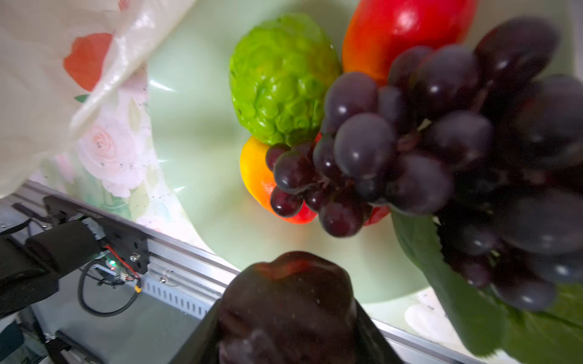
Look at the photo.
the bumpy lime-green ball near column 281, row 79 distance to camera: 10 centimeters
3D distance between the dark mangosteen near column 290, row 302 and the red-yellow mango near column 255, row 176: 10 centimeters
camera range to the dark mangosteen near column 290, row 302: 7 centimeters
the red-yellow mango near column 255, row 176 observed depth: 15 centimeters
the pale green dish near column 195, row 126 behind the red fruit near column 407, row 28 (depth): 8 centimeters
